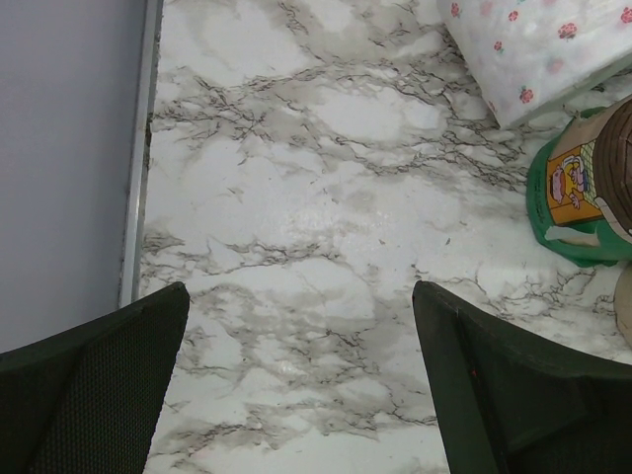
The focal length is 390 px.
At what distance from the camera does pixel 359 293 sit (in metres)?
0.333

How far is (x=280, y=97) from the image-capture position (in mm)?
349

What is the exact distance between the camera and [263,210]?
1.133 ft

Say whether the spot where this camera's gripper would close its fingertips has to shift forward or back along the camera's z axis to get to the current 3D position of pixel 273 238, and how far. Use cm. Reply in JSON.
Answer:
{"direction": "forward", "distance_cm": 19.4}

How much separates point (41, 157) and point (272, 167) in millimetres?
177

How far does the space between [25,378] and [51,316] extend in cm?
29.8

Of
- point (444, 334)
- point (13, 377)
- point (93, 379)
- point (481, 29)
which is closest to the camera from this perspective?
point (13, 377)

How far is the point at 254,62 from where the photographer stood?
353 millimetres

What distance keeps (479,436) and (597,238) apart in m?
0.215

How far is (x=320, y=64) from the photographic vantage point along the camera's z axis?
1.137 ft

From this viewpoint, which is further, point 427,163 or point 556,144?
point 427,163

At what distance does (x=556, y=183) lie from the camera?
0.879 ft

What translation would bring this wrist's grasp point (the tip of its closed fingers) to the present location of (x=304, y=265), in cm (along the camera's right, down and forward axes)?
(-0.6, 0.1, 19.0)

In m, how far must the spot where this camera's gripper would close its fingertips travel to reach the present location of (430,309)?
0.048

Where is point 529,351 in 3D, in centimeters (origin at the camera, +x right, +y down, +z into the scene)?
(4.4, 2.3, 8.0)

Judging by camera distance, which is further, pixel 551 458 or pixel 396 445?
pixel 396 445

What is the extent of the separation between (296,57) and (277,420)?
0.322 meters

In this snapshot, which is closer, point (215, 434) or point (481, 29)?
point (481, 29)

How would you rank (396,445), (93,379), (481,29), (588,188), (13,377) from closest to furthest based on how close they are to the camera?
(13,377) < (93,379) < (588,188) < (481,29) < (396,445)

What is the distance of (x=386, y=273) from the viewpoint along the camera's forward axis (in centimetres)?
33.1

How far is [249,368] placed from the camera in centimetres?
33.9

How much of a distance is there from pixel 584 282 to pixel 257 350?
280 mm

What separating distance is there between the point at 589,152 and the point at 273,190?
9.22 inches

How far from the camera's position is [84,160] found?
332 millimetres

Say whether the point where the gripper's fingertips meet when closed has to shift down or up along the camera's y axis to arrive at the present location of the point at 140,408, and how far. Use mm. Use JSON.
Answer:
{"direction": "down", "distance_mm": 28}

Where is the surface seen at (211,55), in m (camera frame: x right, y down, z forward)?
(-0.100, -0.174, 0.358)

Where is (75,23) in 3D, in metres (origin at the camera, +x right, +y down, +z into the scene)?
(-0.197, -0.177, 0.309)
